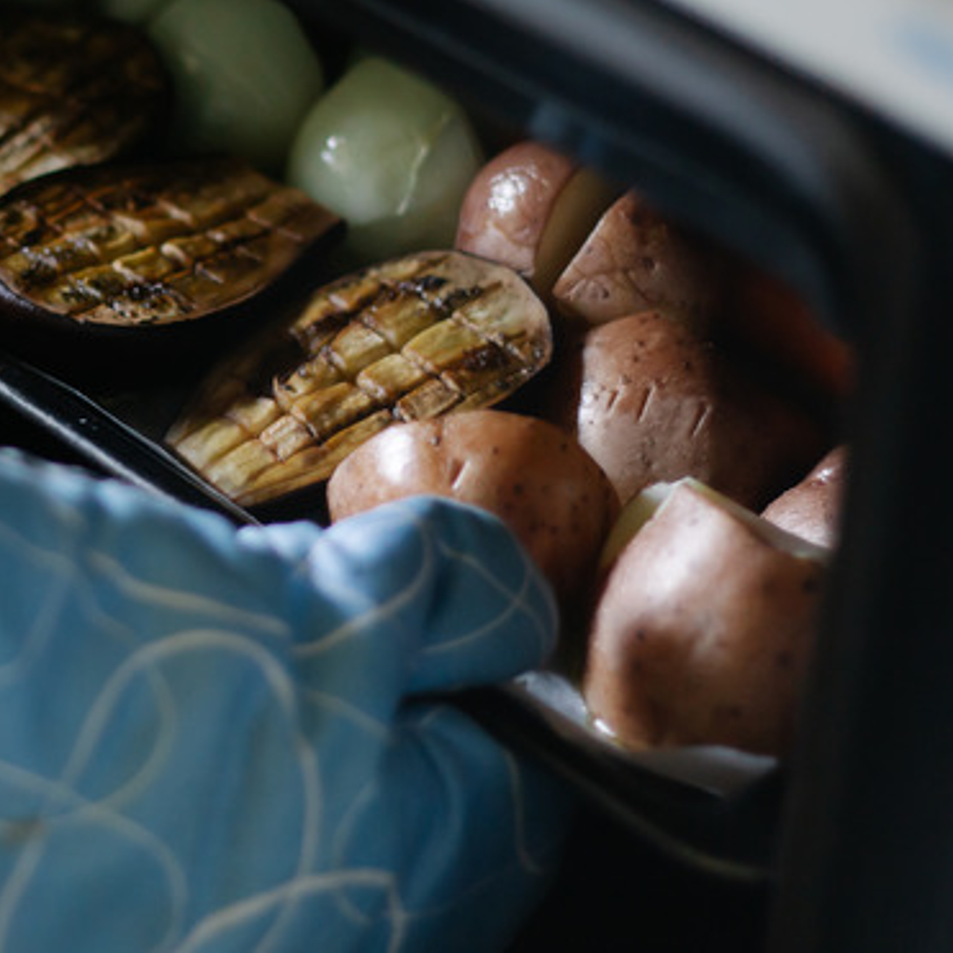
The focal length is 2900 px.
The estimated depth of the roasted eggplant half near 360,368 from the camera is 89.3 cm.
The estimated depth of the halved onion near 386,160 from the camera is 96.3 cm.
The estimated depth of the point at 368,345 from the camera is 89.8 cm.
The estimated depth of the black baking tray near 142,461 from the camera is 85.7 cm.
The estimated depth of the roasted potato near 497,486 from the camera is 81.6 cm.
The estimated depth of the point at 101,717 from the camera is 66.7 cm.
